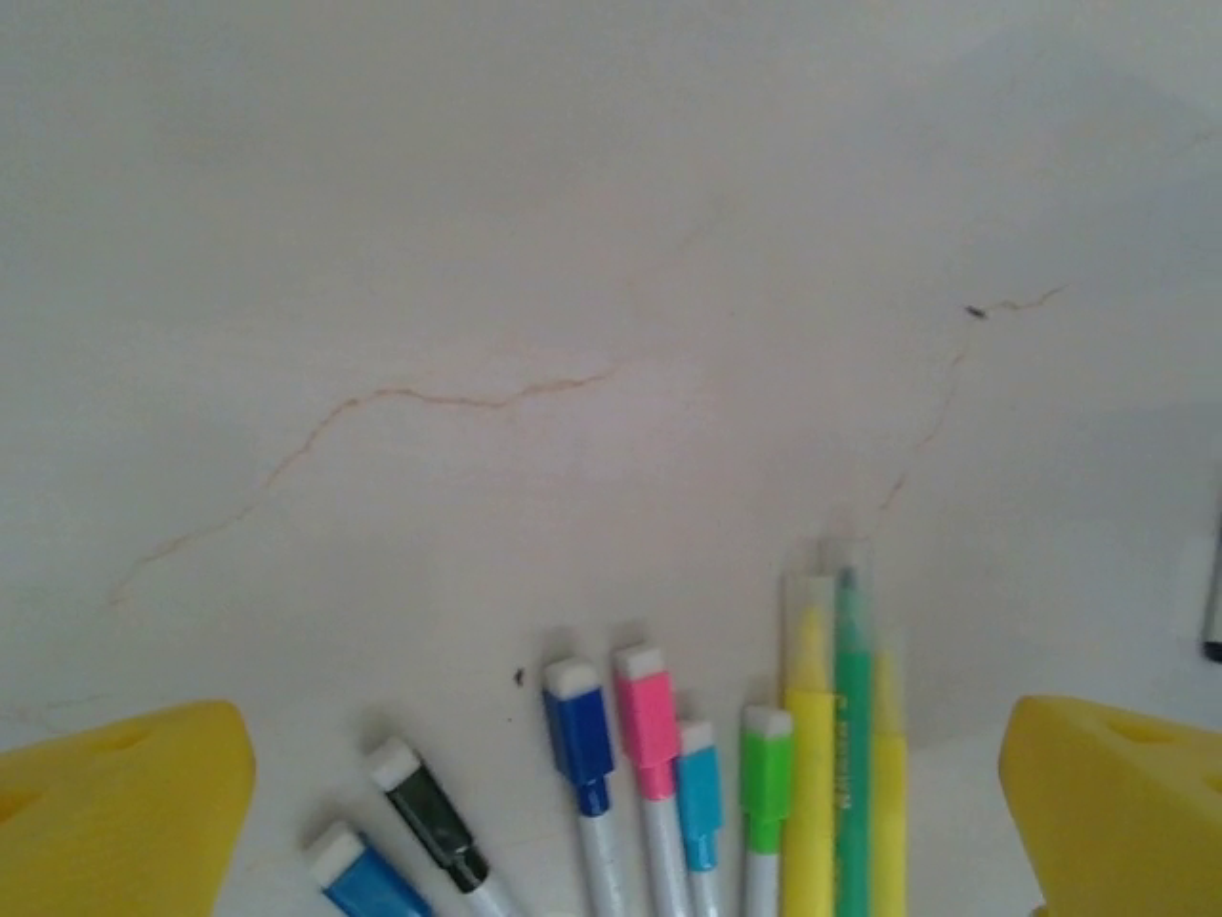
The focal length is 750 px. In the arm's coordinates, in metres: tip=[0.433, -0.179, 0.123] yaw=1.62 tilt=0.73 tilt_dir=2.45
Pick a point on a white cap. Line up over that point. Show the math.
White cap: pixel (392, 763)
Where the gripper would land: (406, 629)
Error right in the picture ≈ -0.005 m
Error up in the picture ≈ -0.029 m
Picture right, in the arm's axes = (cos(yaw), sin(yaw)) = (cos(1.62), sin(1.62)) = (-0.049, 0.999)
Picture up, in the arm's axes = (-sin(yaw), cos(yaw)) = (-0.999, -0.049)
Move = error right × picture right + error up × picture up = -0.005 × (-0.049, 0.999) + (-0.029) × (-0.999, -0.049) = (0.029, -0.004) m
Target = tip + move = (0.433, -0.179) + (0.029, -0.004) = (0.462, -0.183) m
Distance to move = √(0.029² + (-0.004)²) = 0.029 m
Lined up before the move (within 0.02 m)? 0.029 ≥ 0.02, so no
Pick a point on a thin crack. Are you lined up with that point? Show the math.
Thin crack: pixel (554, 386)
Where the gripper would land: (406, 629)
Error right in the picture ≈ 0.039 m
Error up in the picture ≈ 0.061 m
Picture right, in the arm's axes = (cos(yaw), sin(yaw)) = (cos(1.62), sin(1.62)) = (-0.049, 0.999)
Picture up, in the arm's axes = (-sin(yaw), cos(yaw)) = (-0.999, -0.049)
Move = error right × picture right + error up × picture up = 0.039 × (-0.049, 0.999) + 0.061 × (-0.999, -0.049) = (-0.063, 0.036) m
Target = tip + move = (0.433, -0.179) + (-0.063, 0.036) = (0.370, -0.143) m
Distance to move = √((-0.063)² + 0.036²) = 0.073 m
Lined up (within 0.02 m)? 0.073 ≥ 0.02, so no
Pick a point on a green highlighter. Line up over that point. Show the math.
Green highlighter: pixel (766, 788)
Where the gripper would land: (406, 629)
Error right in the picture ≈ 0.102 m
Error up in the picture ≈ -0.054 m
Picture right, in the arm's axes = (cos(yaw), sin(yaw)) = (cos(1.62), sin(1.62)) = (-0.049, 0.999)
Picture up, in the arm's axes = (-sin(yaw), cos(yaw)) = (-0.999, -0.049)
Move = error right × picture right + error up × picture up = 0.102 × (-0.049, 0.999) + (-0.054) × (-0.999, -0.049) = (0.049, 0.105) m
Target = tip + move = (0.433, -0.179) + (0.049, 0.105) = (0.482, -0.074) m
Distance to move = √(0.049² + 0.105²) = 0.116 m
Lined up before the move (within 0.02 m)? 0.116 ≥ 0.02, so no
